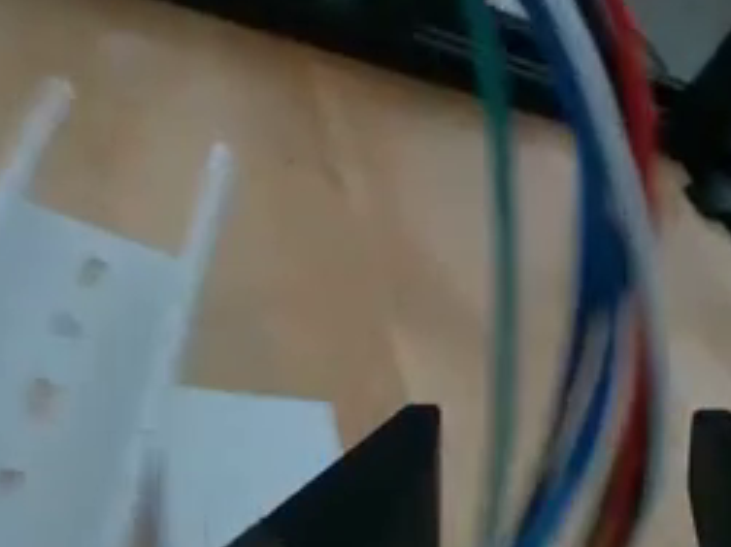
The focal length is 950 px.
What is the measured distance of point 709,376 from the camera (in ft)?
1.286

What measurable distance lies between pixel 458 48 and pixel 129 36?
0.540 feet

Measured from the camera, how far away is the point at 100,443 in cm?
23.8

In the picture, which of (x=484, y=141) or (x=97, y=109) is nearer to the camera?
(x=97, y=109)

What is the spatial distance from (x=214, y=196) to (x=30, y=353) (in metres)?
0.078

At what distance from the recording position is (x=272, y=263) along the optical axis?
327 mm

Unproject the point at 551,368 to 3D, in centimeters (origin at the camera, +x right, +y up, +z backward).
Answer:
(7.1, -3.6, -34.8)

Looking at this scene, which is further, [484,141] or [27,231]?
[484,141]

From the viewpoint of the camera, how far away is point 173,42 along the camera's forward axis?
0.399 m

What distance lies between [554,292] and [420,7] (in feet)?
0.515

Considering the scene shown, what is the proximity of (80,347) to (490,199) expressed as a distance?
213 millimetres

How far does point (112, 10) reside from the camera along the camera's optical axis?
395mm

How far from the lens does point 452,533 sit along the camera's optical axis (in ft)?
0.894

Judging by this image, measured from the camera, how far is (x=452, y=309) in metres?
0.350

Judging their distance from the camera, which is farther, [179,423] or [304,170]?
[304,170]

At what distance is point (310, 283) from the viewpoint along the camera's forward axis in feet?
1.073

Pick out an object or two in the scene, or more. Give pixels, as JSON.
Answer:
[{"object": "wires", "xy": [604, 269]}]

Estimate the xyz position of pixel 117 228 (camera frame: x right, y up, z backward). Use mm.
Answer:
(-76, 14, -307)
